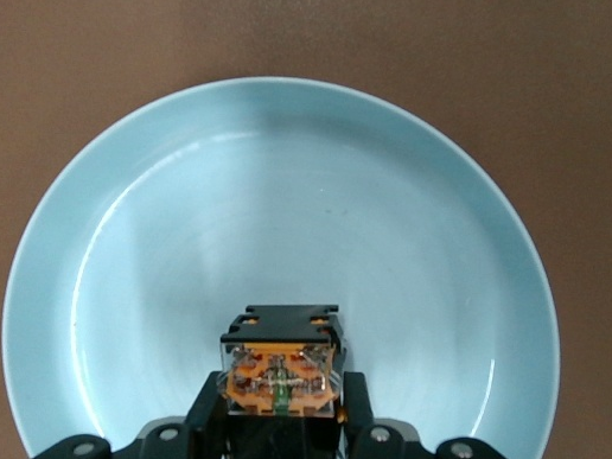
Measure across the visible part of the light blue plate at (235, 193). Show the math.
Real size ≈ 17.3 cm
Edge pixels: (14, 261), (546, 280)
Size in the image = √((546 − 14)² + (280 − 261)²) = 532 px
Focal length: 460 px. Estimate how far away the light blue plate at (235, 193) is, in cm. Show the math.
Distance = focal length × real size ÷ size in the image = 460 × 17.3 ÷ 532 = 15.0 cm
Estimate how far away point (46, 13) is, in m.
0.166
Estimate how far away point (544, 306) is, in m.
0.142
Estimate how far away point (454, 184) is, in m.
0.148
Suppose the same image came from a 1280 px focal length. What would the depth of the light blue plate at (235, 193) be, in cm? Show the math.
Distance = focal length × real size ÷ size in the image = 1280 × 17.3 ÷ 532 = 41.6 cm
